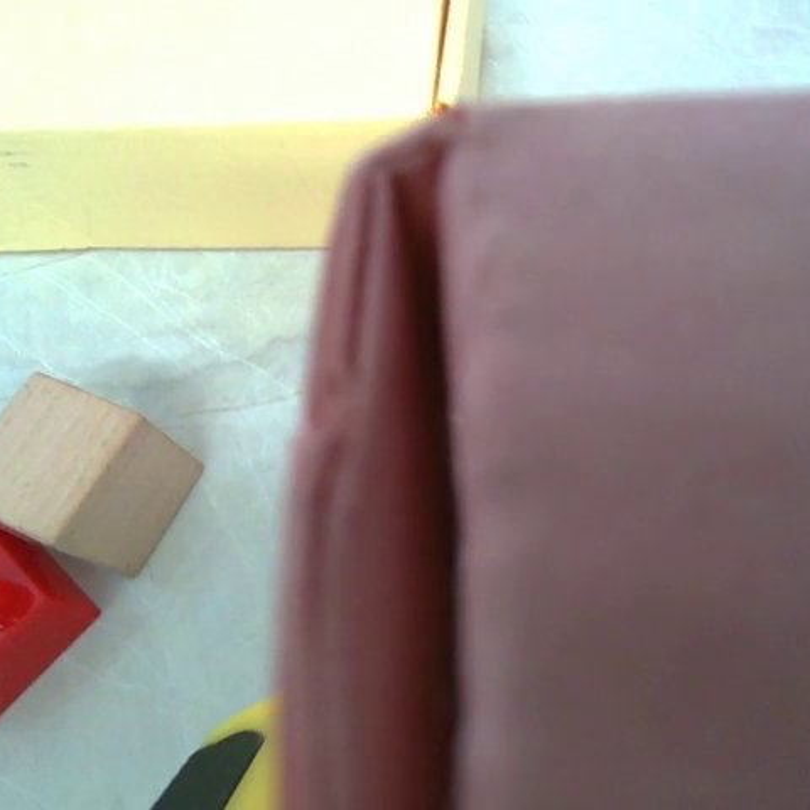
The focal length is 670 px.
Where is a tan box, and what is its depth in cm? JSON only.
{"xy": [70, 471], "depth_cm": 13.0}
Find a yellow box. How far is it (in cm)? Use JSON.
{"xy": [125, 122], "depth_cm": 15.9}
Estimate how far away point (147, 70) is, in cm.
16.7
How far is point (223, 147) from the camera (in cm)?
16.3
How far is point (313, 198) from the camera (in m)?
0.175
